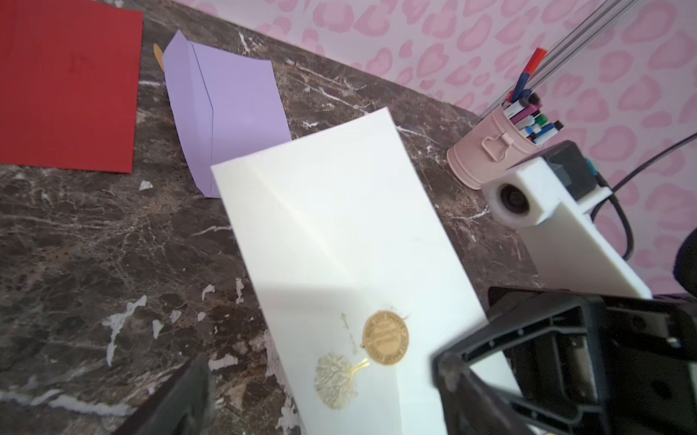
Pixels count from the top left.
What's the distance from my viewpoint to the surface at (271, 426)? (in centimeters) Digits only.
19.7
Would you say the surface at (281, 155) sits under 6.8 cm away from the camera? True or false?
False
Which of the surface at (50, 136) or the surface at (518, 92) is the shorter distance from the camera?
surface at (50, 136)
